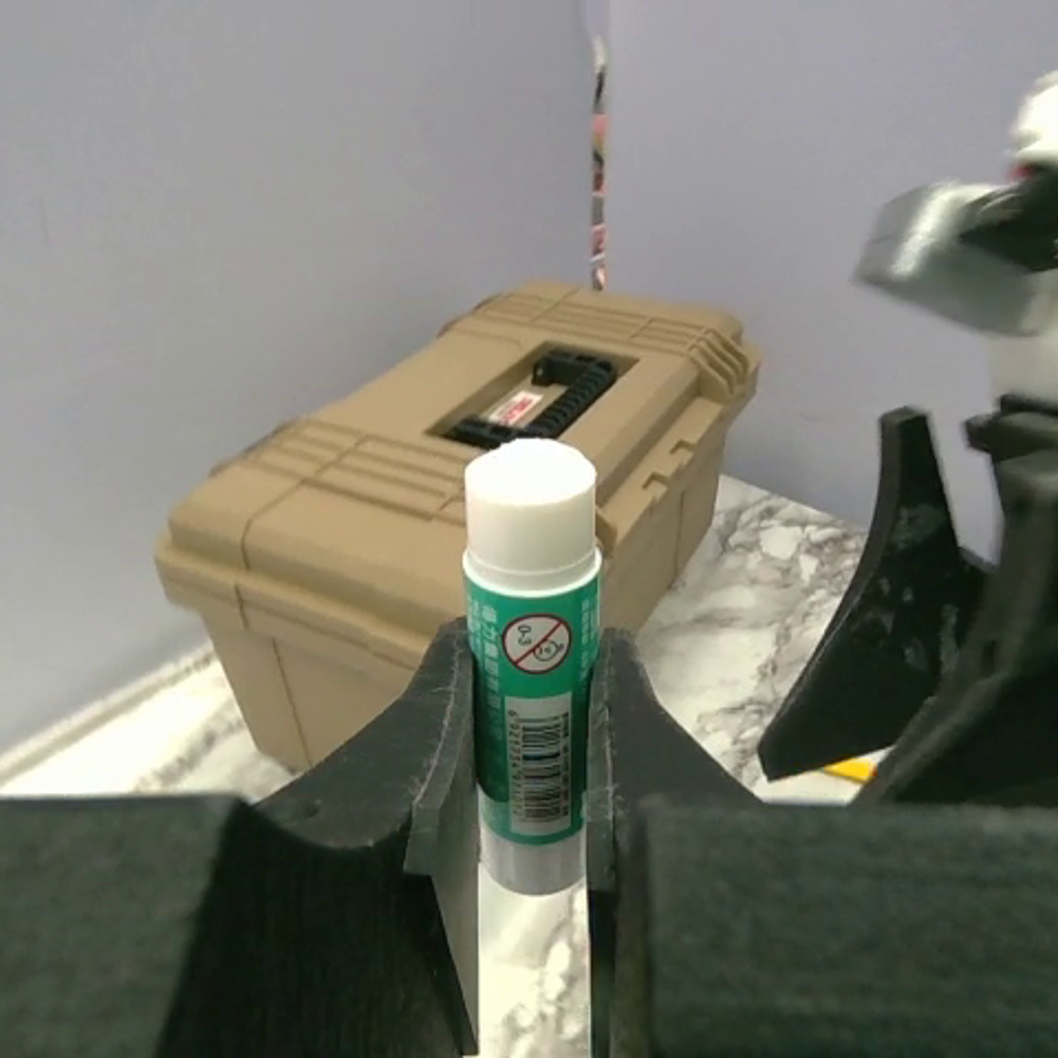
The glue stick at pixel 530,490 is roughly 1.6 centimeters across.
